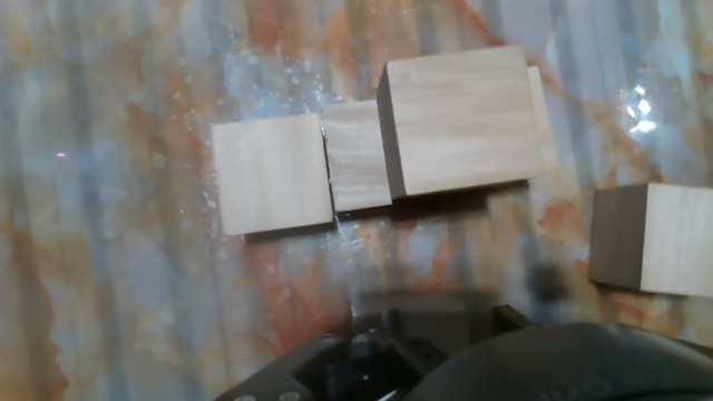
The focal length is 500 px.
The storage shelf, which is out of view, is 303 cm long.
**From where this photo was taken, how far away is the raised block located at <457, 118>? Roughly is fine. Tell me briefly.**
9 inches.

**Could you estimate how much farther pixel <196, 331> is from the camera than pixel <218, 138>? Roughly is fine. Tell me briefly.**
Pixel <196, 331> is 2 inches farther back.

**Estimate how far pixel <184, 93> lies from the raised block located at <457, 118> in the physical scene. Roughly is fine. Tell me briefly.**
It comes to 8 inches.

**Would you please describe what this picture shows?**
The picture shows several pale wooden blocks on a shiny, marbled surface with streaks of orange, grey and white, with part of a dark device at the bottom edge.

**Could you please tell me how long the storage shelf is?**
The storage shelf is 303 cm long.

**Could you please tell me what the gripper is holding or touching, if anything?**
Nothing that can be seen.

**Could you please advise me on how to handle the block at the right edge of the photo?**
Please grip it gently but firmly by two opposite sides and lift it straight up.

